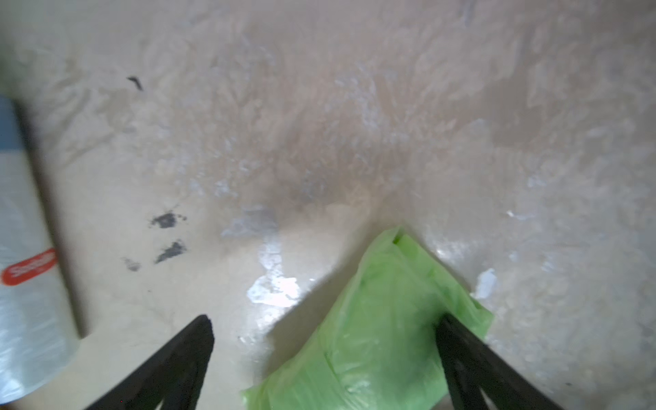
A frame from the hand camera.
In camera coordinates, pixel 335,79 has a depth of 110 millimeters.
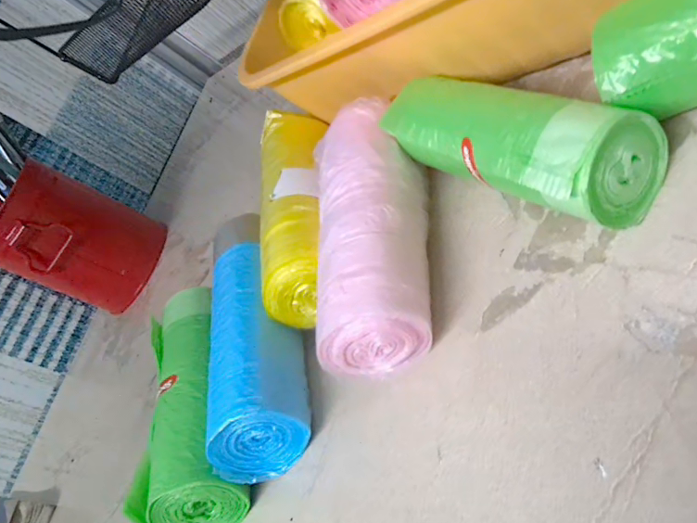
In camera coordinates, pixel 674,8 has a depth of 197 millimeters.
